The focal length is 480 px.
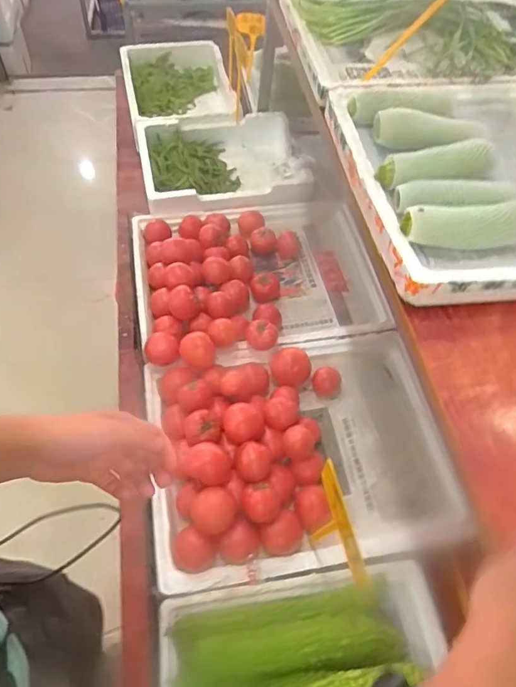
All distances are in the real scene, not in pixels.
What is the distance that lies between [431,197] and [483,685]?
544 mm

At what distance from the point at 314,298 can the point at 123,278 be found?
477 millimetres

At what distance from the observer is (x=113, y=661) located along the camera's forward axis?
1.208 m

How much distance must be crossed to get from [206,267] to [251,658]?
751 mm

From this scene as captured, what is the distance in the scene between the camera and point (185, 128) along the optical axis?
1434 millimetres

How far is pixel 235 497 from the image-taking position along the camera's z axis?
861mm

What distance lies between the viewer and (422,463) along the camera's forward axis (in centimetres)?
97.5

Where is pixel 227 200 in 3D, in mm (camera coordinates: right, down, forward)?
(-82, -383, 1270)

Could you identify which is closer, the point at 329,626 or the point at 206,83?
the point at 329,626

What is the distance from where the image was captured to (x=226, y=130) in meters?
1.466

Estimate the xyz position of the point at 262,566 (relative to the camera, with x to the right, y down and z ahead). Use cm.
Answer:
(0.7, 38.2, 83.2)

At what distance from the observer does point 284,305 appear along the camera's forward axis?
1.150 m

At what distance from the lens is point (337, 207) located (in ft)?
4.262

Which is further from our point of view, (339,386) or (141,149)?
(141,149)

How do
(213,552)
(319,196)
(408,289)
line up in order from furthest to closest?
1. (319,196)
2. (213,552)
3. (408,289)

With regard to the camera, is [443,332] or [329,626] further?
[329,626]

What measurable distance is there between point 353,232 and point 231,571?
0.880 m

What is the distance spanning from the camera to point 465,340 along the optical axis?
2.019ft

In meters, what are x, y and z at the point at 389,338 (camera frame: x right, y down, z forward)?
(0.296, -0.012, 1.084)

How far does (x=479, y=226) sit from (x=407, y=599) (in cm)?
61.4

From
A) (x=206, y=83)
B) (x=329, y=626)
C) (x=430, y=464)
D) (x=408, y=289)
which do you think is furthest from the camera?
(x=206, y=83)

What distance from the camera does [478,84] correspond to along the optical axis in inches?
34.80

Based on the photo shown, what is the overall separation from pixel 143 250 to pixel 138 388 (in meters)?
0.353
